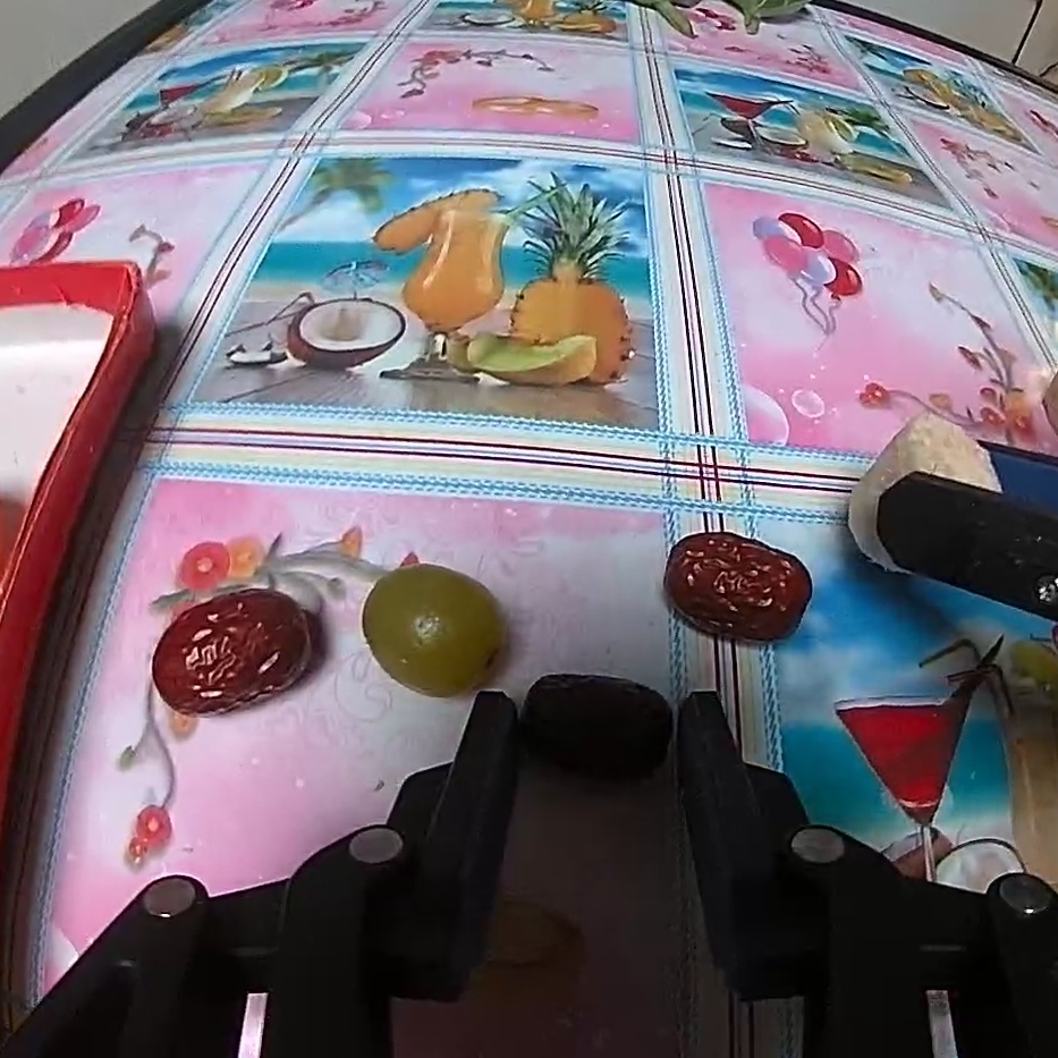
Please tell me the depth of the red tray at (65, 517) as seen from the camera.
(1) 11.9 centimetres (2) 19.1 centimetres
1

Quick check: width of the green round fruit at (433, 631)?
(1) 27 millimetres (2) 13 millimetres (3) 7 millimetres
1

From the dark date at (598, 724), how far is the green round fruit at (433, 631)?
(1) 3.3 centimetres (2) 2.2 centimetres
1

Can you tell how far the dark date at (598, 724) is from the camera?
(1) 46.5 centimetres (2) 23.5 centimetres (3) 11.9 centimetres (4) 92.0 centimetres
3

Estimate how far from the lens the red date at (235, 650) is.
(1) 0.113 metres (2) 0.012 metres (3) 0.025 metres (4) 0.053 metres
1

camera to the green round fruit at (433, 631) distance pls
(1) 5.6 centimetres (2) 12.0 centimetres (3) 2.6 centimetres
2

